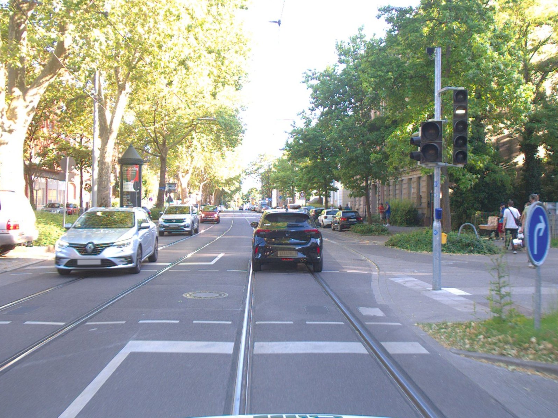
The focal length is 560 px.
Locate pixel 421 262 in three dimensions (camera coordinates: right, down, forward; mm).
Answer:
(3952, 1424, 15711)

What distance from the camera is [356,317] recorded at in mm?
7963

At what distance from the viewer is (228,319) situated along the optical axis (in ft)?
25.0

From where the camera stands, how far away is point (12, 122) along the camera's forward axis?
19537 millimetres

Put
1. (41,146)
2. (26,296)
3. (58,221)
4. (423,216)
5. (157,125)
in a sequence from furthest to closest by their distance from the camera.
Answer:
(157,125) > (41,146) > (423,216) > (58,221) > (26,296)

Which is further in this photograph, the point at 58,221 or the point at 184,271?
the point at 58,221

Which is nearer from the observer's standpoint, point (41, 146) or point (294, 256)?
point (294, 256)

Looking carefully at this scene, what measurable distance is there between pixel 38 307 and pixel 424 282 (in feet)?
24.2

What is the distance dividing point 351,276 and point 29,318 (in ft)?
23.3

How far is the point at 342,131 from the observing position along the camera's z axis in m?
32.0

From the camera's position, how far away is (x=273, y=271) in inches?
516

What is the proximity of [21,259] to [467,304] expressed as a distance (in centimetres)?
1232

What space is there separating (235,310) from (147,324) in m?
1.44

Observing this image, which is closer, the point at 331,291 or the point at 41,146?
the point at 331,291

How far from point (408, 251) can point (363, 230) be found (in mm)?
14009

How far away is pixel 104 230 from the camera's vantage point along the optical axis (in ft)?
41.8

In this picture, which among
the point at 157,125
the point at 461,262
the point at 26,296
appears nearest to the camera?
the point at 26,296

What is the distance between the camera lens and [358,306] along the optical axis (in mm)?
8746

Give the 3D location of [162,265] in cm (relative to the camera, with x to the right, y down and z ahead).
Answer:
(-295, 138, 1424)

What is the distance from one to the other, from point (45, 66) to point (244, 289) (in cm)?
1376

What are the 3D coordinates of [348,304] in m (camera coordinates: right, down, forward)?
(1.09, 1.43, 8.87)

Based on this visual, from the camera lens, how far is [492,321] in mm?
6805

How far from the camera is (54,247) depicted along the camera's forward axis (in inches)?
746
